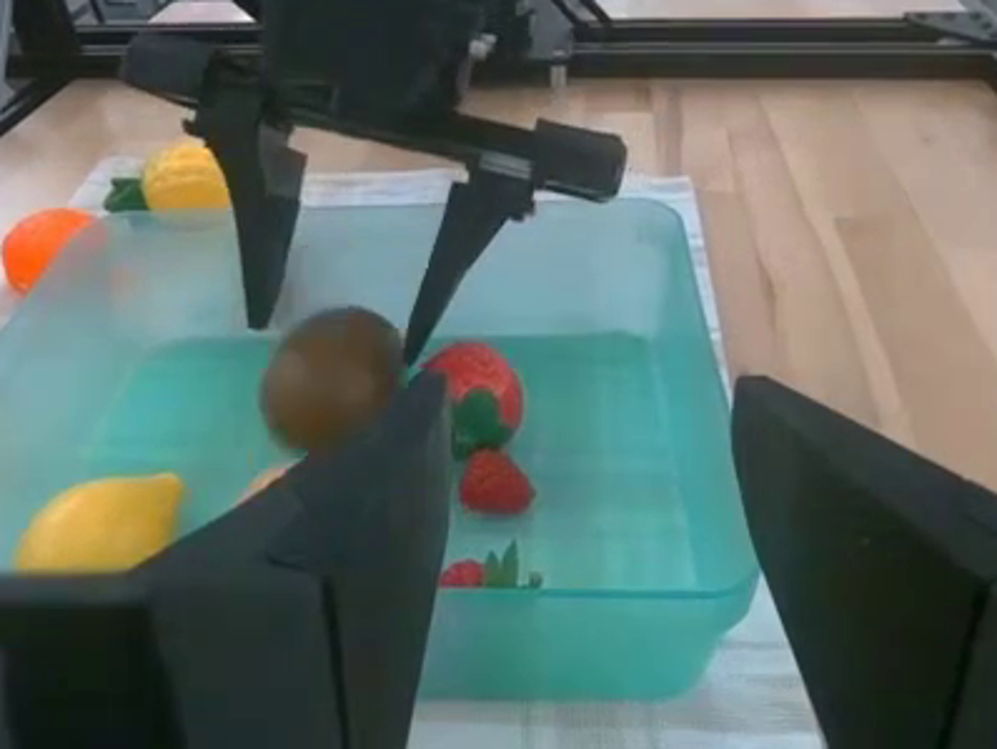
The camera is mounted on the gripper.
which object is farther from the fingertips, the orange fruit @ (26,234) or the small red strawberry @ (494,484)? just the name please.
Answer: The orange fruit.
Compared with the lemon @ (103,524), is the orange fruit @ (26,234) down or up in the picture?
Answer: Up.
Should the gripper translate right or left in the image frame to increase separation from the brown kiwi?
Answer: Right.
To line up with the gripper, should the lemon travel right or left across the picture?
Answer: Right.
with the lemon as reference, is the brown kiwi up or down in the image
Answer: Up.
Is advancing the gripper 2 inches enough to take its fingertips past the lemon? Answer yes or no.
Answer: No.
